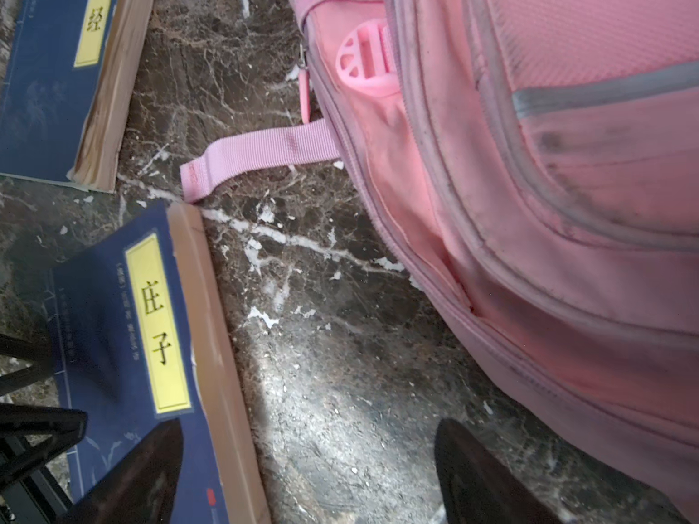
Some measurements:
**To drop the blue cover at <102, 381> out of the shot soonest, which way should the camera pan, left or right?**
Right.

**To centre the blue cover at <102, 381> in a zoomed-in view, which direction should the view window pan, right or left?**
Left.

